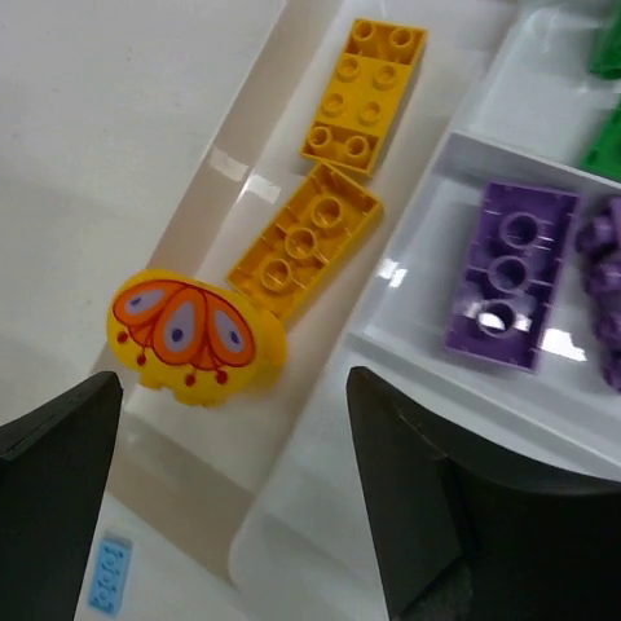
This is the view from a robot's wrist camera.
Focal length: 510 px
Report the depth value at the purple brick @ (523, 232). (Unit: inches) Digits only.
7.0

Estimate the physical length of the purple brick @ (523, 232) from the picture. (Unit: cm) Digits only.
6.2

